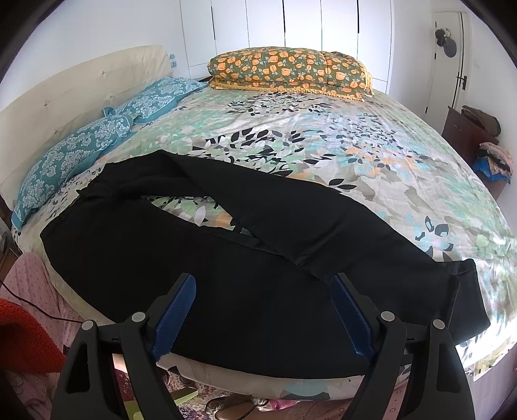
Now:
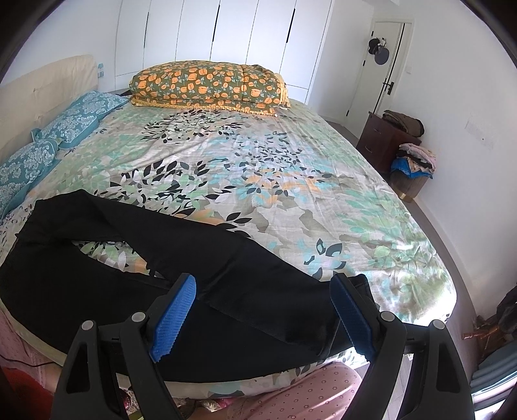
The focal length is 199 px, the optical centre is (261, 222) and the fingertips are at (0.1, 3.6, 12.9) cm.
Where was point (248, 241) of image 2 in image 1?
[358, 204]
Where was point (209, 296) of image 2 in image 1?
[309, 262]
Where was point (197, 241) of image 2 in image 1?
[299, 198]
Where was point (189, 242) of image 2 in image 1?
[289, 198]
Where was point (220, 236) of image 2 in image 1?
[327, 195]
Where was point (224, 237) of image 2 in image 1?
[331, 197]
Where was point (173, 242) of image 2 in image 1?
[268, 197]
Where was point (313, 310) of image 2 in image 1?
[427, 292]
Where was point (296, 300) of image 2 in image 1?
[410, 278]
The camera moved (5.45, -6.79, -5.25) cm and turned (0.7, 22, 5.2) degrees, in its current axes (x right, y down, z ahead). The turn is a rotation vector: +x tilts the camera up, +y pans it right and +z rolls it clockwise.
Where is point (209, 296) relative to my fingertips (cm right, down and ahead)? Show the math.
Match in image 1: (309, 262)
Lens distortion: too large to triangulate
Estimated depth ≈ 29.1 cm
Right of the camera ≈ -8.1 cm
Down from the camera ≈ 11.7 cm
Offset = (right, down, depth) - fingertips = (-8.1, 11.7, 29.1) - (0.1, 3.6, 12.9) = (-8.2, 8.1, 16.2) cm
Between the fingers? no
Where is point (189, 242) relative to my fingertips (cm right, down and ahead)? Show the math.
Match in image 1: (289, 198)
Lens distortion: small
Corrected for the turn = (289, 198) rotated by (-0.7, -22, -5.2) degrees = (209, 201)
Shift in y = 201 - 242 = -41 px
Pixels from centre = 201 - 222 = -21 px
Depth = (focal length * move down - pixels from centre * move ahead) / shift = (199 * (-6.79) - (-21) * (-5.25)) / (-41) = (-1351.21 - 110.25) / (-41) = -1461.46 / (-41) = 35.6 cm
Right of the camera ≈ -13.5 cm
Down from the camera ≈ 3.8 cm
Offset = (right, down, depth) - fingertips = (-13.5, 3.8, 35.6) - (0.1, 3.6, 12.9) = (-13.6, 0.2, 22.7) cm
Between the fingers? no
